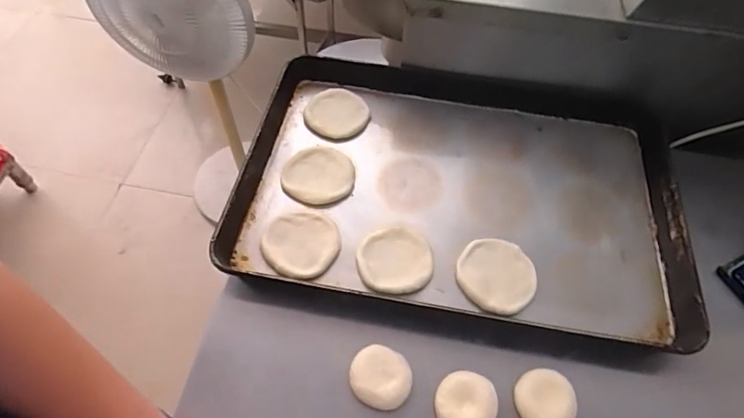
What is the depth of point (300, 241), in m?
0.638
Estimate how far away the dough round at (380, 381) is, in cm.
55.0
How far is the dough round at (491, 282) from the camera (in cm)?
62.7
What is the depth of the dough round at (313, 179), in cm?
71.3
